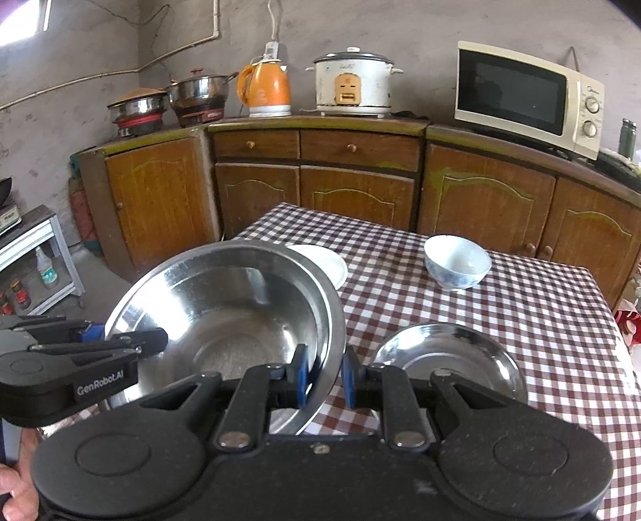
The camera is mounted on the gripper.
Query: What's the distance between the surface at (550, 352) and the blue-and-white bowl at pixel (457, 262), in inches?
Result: 10 inches
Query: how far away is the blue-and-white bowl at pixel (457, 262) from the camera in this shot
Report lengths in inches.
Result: Around 21 inches.
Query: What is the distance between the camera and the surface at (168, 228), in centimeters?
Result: Looks like 109 centimeters.
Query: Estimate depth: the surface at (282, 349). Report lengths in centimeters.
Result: I'd estimate 18 centimeters.
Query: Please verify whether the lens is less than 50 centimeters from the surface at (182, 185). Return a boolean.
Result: false
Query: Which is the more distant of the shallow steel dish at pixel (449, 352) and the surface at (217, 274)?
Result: The shallow steel dish at pixel (449, 352), by depth.
